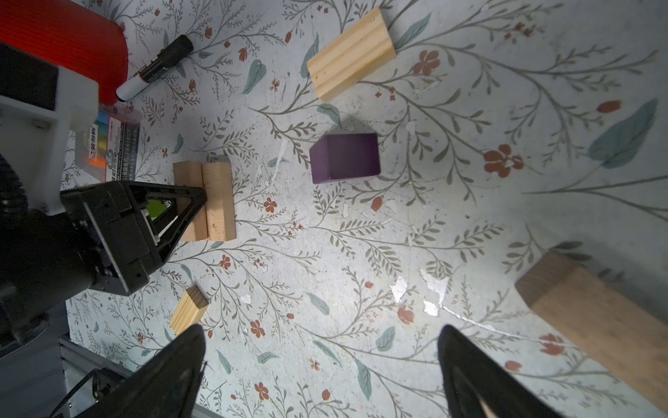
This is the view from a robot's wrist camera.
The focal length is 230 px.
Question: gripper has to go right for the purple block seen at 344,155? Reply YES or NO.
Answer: YES.

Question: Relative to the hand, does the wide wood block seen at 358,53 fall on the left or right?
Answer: Right.

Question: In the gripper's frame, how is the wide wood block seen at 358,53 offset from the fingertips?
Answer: 2.8 centimetres right, 10.2 centimetres up and 12.6 centimetres forward.

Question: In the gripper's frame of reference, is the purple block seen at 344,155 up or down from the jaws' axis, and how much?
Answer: 4.2 centimetres up.

